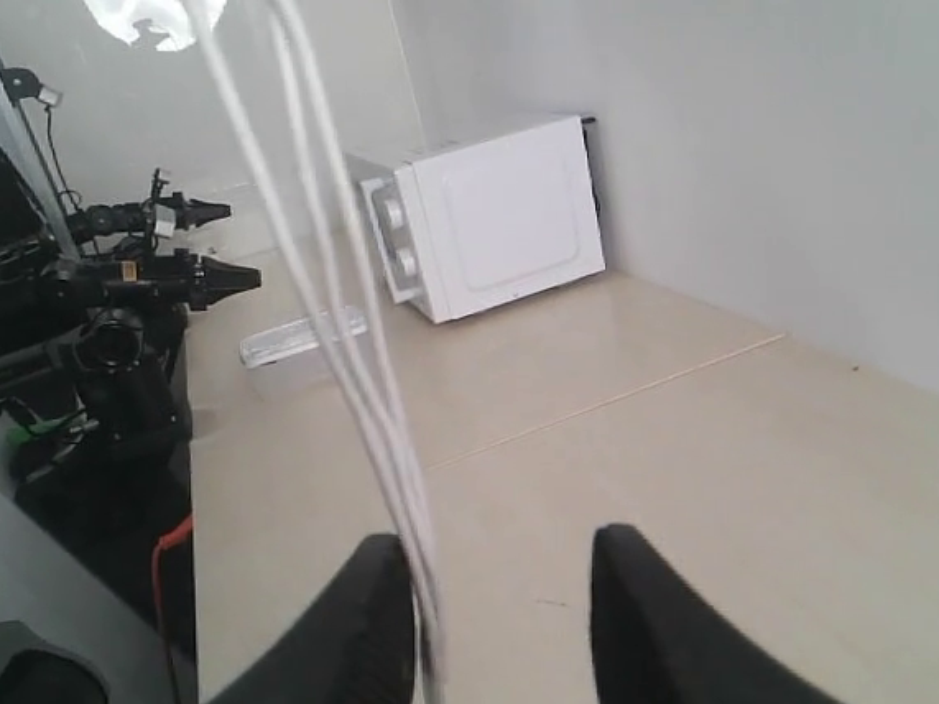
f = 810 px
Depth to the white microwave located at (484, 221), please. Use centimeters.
117.1 cm

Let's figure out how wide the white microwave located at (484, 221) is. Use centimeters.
24.1 cm

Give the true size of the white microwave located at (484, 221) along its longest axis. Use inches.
13.6 in

